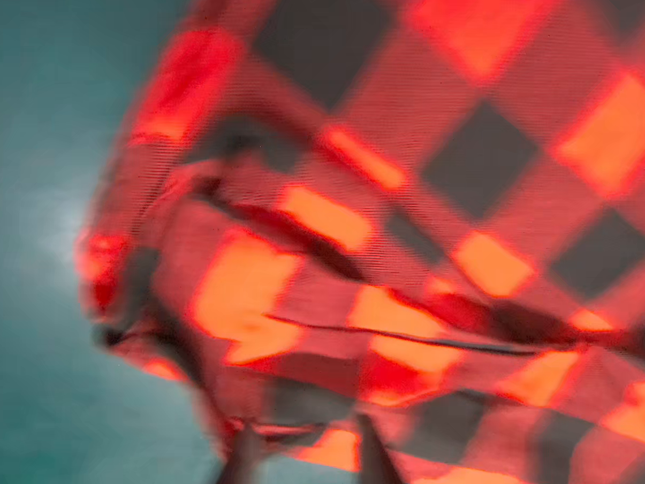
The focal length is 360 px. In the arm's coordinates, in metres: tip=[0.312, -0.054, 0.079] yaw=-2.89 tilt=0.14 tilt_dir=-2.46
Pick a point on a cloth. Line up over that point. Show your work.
Cloth: at (459, 203)
Going straight down, the gripper lands at: (283, 302)
Gap right in the image ~ 0.076 m
Gap up in the image ~ 0.035 m
Image right, in the arm's axes = (cos(yaw), sin(yaw)) = (cos(-2.89), sin(-2.89)) = (-0.969, -0.249)
Image up, in the arm's axes = (-sin(yaw), cos(yaw)) = (0.249, -0.969)
Move = gap right * image right + gap up * image up = 0.076 * (-0.969, -0.249) + 0.035 * (0.249, -0.969) = (-0.065, -0.053) m
Goal = tip + move = (0.312, -0.054) + (-0.065, -0.053) = (0.247, -0.107) m
Length of the move = sqrt((-0.065)**2 + (-0.053)**2) = 0.084 m
Already lined up (within 0.02 m)? 0.084 >= 0.02, so no
